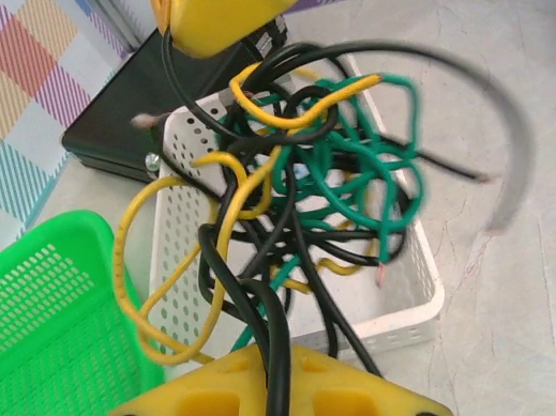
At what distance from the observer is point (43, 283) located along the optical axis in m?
0.430

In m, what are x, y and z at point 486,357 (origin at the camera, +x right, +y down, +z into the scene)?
(0.148, 0.106, 0.297)

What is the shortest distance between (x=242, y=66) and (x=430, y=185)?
290 millimetres

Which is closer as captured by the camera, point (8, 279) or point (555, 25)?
point (8, 279)

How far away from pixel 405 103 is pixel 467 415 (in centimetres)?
31.5

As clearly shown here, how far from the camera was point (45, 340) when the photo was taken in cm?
44.9

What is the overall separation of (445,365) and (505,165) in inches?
7.42

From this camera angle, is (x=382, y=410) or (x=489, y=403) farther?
(x=489, y=403)

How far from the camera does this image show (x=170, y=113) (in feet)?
1.637

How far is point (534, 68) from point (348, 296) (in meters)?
0.304

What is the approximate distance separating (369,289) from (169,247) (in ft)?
0.584

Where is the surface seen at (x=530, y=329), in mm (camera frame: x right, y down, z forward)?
(179, 87, 297)

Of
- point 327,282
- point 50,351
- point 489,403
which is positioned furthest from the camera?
point 50,351

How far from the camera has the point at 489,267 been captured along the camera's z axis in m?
0.332

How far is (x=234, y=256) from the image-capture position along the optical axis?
0.427m

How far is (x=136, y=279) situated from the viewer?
464mm

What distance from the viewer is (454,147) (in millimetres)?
408

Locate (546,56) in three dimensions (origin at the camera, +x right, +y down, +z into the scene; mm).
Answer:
(275, -156, 432)

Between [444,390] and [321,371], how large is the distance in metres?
0.261

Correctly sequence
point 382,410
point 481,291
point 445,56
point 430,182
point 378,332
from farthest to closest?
point 445,56, point 430,182, point 481,291, point 378,332, point 382,410

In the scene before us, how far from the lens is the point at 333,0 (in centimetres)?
71.6

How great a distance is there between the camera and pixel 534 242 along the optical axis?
0.330m

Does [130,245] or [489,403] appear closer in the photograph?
[489,403]
